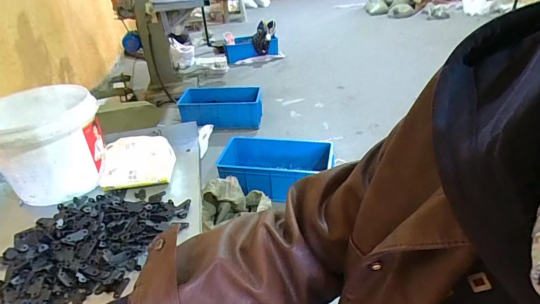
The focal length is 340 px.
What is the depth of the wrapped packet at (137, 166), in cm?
61.0
